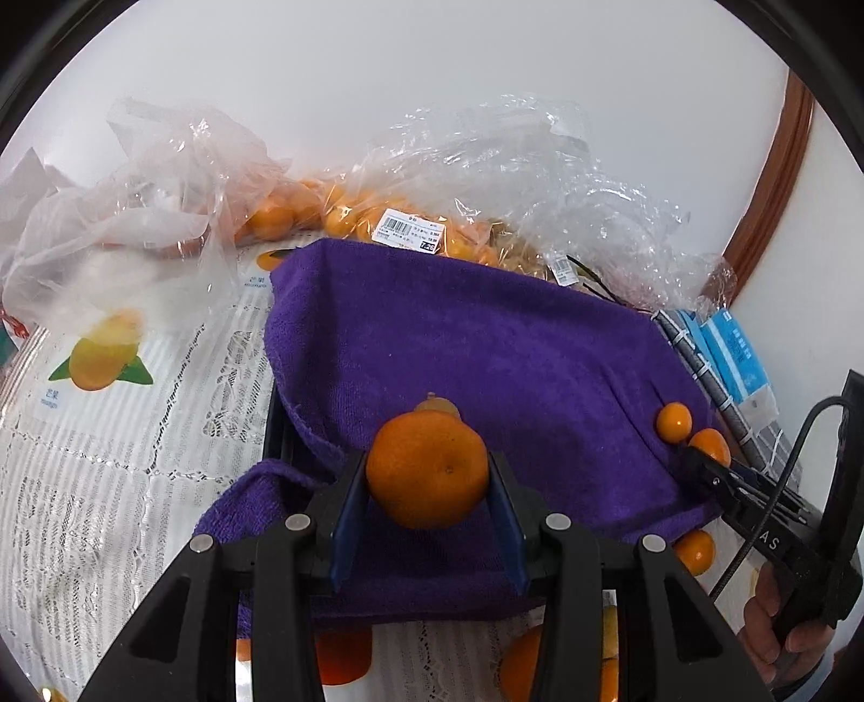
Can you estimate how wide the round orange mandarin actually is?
Approx. 3.9 cm
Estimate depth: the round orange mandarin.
Approx. 9.9 cm
